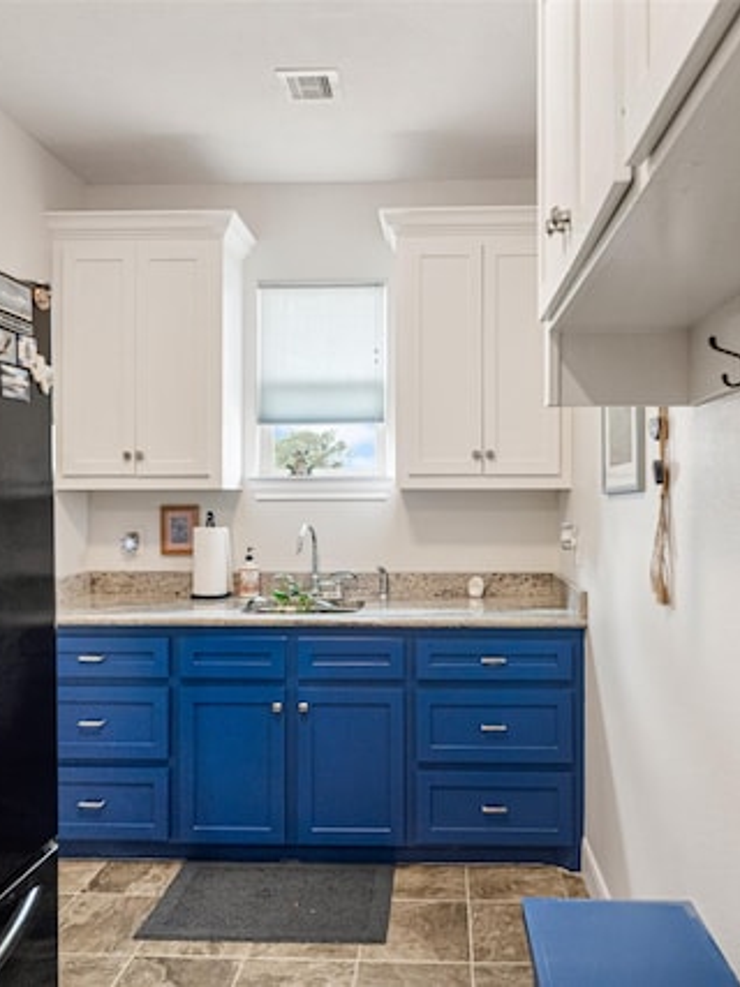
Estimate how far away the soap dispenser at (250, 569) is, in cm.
362.7
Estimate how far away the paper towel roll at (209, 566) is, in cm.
355.1
